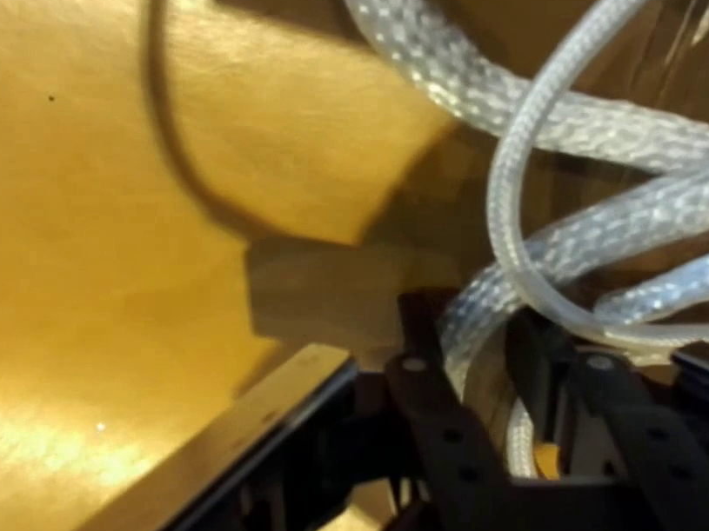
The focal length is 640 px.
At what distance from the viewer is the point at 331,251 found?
16.1 cm

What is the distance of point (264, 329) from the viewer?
0.17 metres

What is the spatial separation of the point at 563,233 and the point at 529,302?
1.8 centimetres

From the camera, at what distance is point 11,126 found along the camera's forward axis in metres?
0.15

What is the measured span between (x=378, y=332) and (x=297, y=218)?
3.8 centimetres

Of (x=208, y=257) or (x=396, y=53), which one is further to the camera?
(x=208, y=257)

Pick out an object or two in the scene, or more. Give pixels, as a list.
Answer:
- thin white cord (511, 167)
- thick braided white rope (659, 207)

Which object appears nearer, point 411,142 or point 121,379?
point 411,142

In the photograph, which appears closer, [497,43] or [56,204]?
[497,43]

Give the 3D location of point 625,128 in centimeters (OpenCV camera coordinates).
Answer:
(5.8, -2.9, 13.6)

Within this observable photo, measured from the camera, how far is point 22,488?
18.5 cm

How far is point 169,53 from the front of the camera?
14.4 centimetres

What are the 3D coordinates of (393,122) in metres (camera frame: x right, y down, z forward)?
(0.009, -0.032, 0.144)

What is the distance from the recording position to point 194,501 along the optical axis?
0.09 meters

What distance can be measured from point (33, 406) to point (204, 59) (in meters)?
0.11

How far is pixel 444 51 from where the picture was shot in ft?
0.42

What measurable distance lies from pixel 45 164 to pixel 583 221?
128mm

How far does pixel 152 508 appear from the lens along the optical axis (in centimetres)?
8.6
